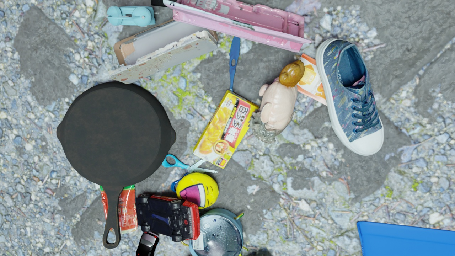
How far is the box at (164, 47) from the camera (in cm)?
65.4
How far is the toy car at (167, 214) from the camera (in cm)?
70.9
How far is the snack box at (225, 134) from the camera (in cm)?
67.6
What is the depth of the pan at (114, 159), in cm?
68.3
